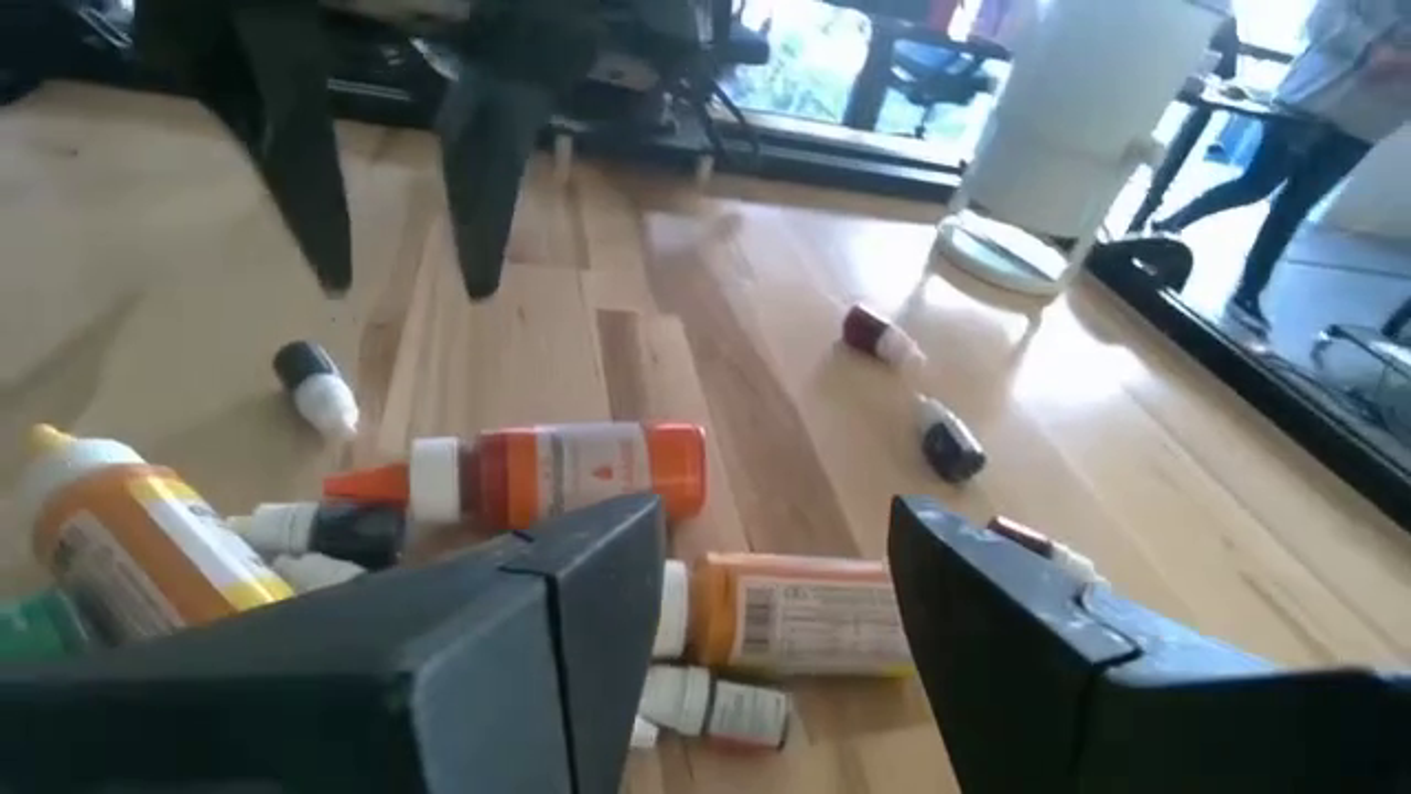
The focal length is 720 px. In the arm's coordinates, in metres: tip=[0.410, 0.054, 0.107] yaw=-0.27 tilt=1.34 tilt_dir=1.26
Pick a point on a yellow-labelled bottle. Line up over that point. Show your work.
Yellow-labelled bottle: at (805, 616)
Going straight down, the gripper lands: below the image
Gap right in the image ~ 0.028 m
Gap up in the image ~ 0.055 m
Image right, in the arm's axes = (cos(yaw), sin(yaw)) = (cos(-0.27), sin(-0.27)) = (0.964, -0.267)
Image up, in the arm's axes = (-sin(yaw), cos(yaw)) = (0.267, 0.964)
Move = gap right * image right + gap up * image up = 0.028 * (0.964, -0.267) + 0.055 * (0.267, 0.964) = (0.042, 0.046) m
Target = tip + move = (0.410, 0.054) + (0.042, 0.046) = (0.452, 0.100) m
Distance to move = sqrt(0.042**2 + 0.046**2) = 0.062 m
Lined up to begin with (within 0.02 m)? 0.062 >= 0.02, so no
